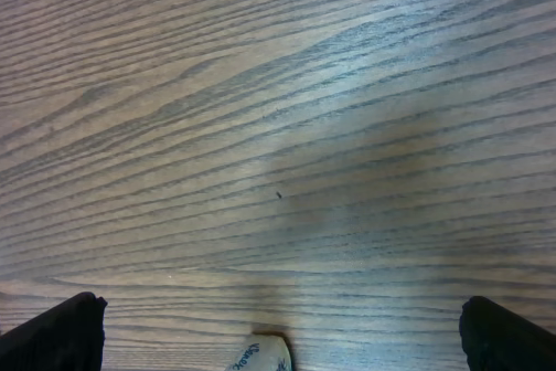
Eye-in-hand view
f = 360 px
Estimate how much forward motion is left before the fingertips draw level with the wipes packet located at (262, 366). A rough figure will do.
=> About 6 centimeters
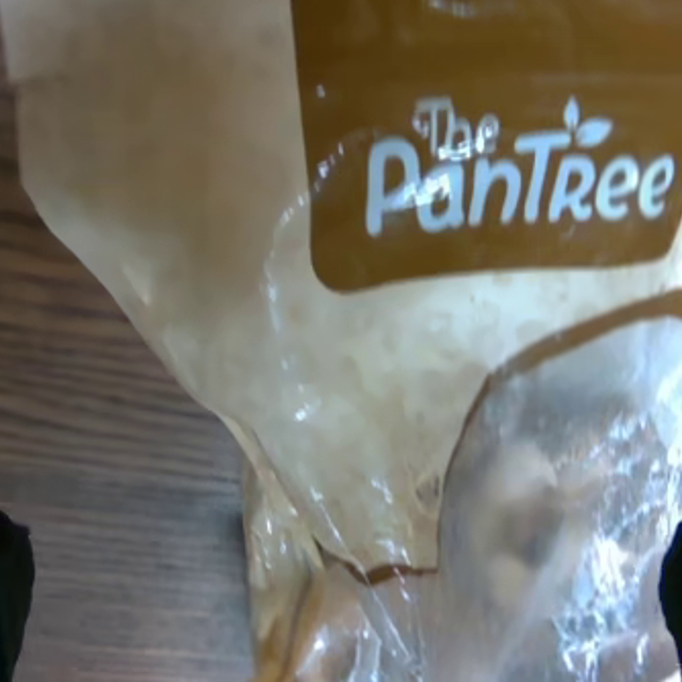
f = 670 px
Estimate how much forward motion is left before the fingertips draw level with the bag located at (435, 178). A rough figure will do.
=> About 2 centimeters
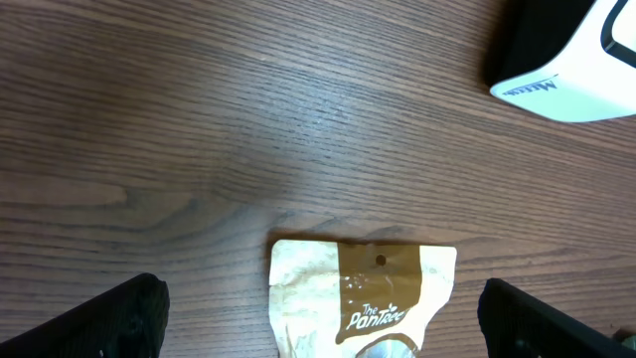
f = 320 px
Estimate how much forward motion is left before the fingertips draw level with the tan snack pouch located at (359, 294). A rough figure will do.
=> About 8 centimeters
